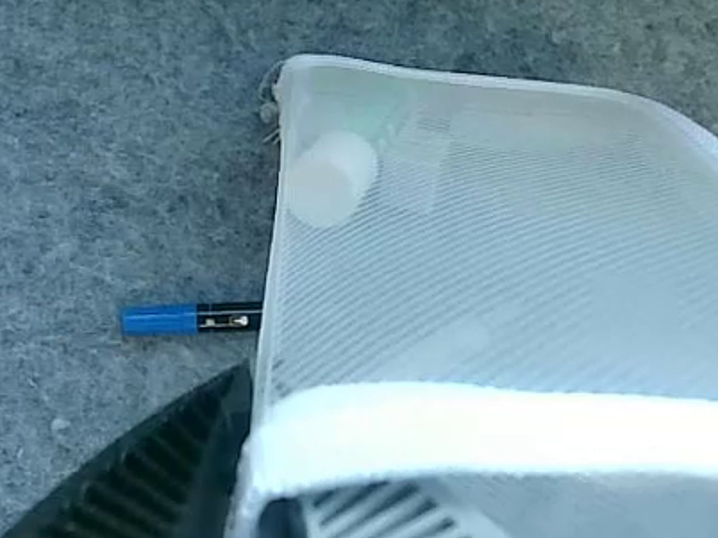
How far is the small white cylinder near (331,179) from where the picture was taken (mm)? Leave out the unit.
260
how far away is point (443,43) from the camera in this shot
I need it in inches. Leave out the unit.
11.2
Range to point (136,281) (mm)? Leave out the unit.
265
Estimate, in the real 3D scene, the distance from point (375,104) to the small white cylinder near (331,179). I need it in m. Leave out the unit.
0.034
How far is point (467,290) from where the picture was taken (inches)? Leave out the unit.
9.8
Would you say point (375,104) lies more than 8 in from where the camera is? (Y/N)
Y
